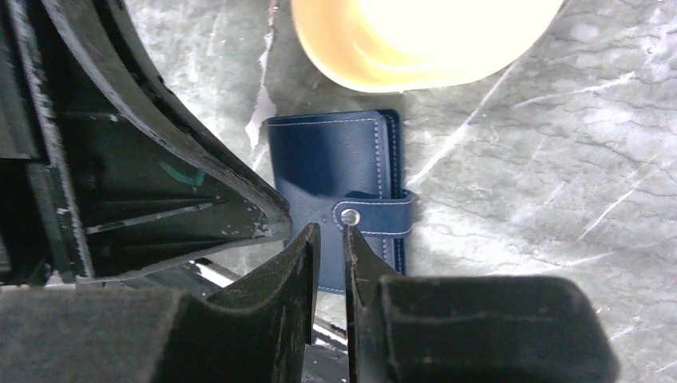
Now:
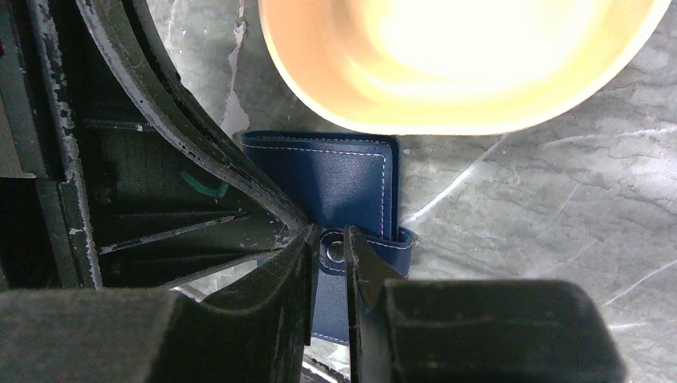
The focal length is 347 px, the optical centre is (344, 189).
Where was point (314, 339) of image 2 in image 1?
[333, 305]
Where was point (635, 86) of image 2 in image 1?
[577, 54]
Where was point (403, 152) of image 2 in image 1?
[403, 123]
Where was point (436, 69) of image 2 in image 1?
[425, 52]
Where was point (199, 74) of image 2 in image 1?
[235, 74]
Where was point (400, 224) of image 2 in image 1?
[403, 186]
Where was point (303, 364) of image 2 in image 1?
[322, 332]
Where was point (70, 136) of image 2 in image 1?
moved
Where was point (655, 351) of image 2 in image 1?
[624, 277]
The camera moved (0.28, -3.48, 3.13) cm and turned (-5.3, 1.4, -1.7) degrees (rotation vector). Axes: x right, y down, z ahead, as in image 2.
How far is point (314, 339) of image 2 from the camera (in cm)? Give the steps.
Match in image 1: (333, 305)
Lens distortion: small
Corrected for the turn = (333, 305) rotated by (5.3, -1.4, 1.7) degrees = (322, 270)
Shift in y = 270 - 339 = -69 px
Pixels from centre = 270 - 189 = 81 px
Depth = (focal length · move down - pixels from centre · move ahead) / shift = (347 · (-3.48) - 81 · 3.13) / (-69) = (-1207.56 - 253.53) / (-69) = -1461.09 / (-69) = 21.2 cm
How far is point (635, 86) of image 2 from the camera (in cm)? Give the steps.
Match in image 1: (577, 54)
Lens distortion: small
Corrected for the turn = (577, 54) rotated by (5.3, -1.4, 1.7) degrees = (578, 25)
Shift in y = 25 - 86 = -61 px
Pixels from centre = 25 - 189 = -164 px
Depth = (focal length · move down - pixels from centre · move ahead) / shift = (347 · (-3.48) - (-164) · 3.13) / (-61) = (-1207.56 - (-513.32)) / (-61) = -694.24 / (-61) = 11.4 cm
